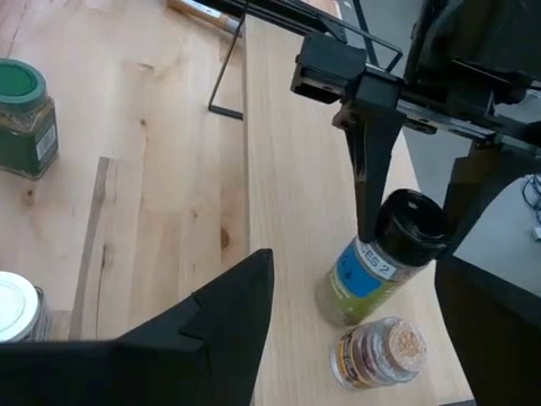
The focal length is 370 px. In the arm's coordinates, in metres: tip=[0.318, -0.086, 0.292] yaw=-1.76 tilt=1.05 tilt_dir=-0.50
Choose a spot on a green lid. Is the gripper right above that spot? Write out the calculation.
Green lid: at (7, 80)
Spot straight below the gripper: (177, 396)
Error right in the picture ≈ -0.190 m
Error up in the picture ≈ 0.190 m
Picture right, in the arm's axes = (cos(yaw), sin(yaw)) = (cos(-1.76), sin(-1.76)) = (-0.188, -0.982)
Picture up, in the arm's axes = (-sin(yaw), cos(yaw)) = (0.982, -0.188)
Move = error right · picture right + error up · picture up = -0.190 · (-0.188, -0.982) + 0.190 · (0.982, -0.188) = (0.222, 0.151) m
New position = tip + move = (0.318, -0.086) + (0.222, 0.151) = (0.540, 0.065) m
Length of the move = √(0.222² + 0.151²) = 0.268 m
Lined up (within 0.02 m)? 0.268 ≥ 0.02, so no
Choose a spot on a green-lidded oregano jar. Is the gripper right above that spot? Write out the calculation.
Green-lidded oregano jar: at (11, 106)
Spot straight below the gripper: (177, 396)
Error right in the picture ≈ -0.182 m
Error up in the picture ≈ 0.172 m
Picture right, in the arm's axes = (cos(yaw), sin(yaw)) = (cos(-1.76), sin(-1.76)) = (-0.188, -0.982)
Picture up, in the arm's axes = (-sin(yaw), cos(yaw)) = (0.982, -0.188)
Move = error right · picture right + error up · picture up = -0.182 · (-0.188, -0.982) + 0.172 · (0.982, -0.188) = (0.203, 0.146) m
New position = tip + move = (0.318, -0.086) + (0.203, 0.146) = (0.521, 0.060) m
Length of the move = √(0.203² + 0.146²) = 0.250 m
Lined up (within 0.02 m)? 0.250 ≥ 0.02, so no
